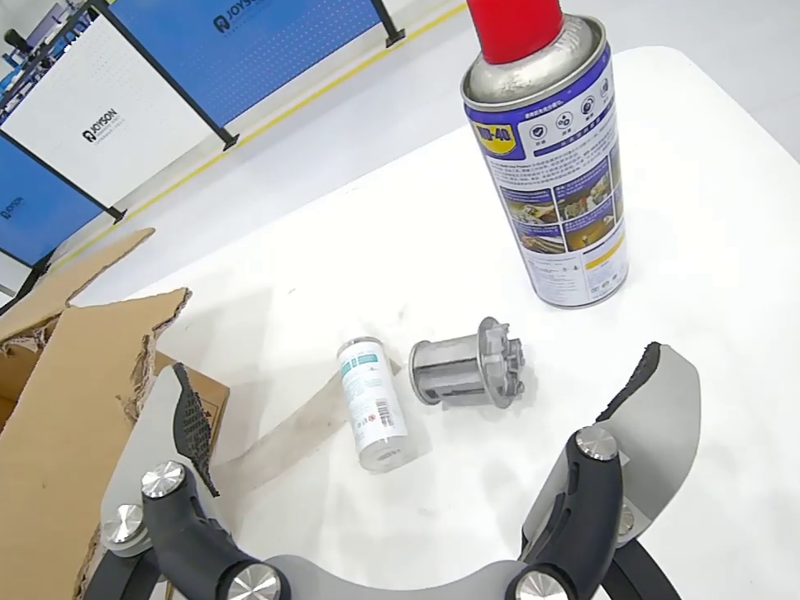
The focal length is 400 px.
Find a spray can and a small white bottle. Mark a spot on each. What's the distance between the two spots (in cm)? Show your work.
Spray can: at (559, 176), depth ≈ 18.2 cm
Small white bottle: at (371, 402), depth ≈ 27.6 cm
Gap across the image ≈ 15.5 cm
Depth gap = 27.6 - 18.2 = 9.4 cm
Total distance = √(gap across the image² + depth gap²) = √(15.5² + 9.4²) = 18.1 cm
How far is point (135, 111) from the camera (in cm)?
275.9
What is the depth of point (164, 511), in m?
0.073
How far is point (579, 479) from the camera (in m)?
0.074
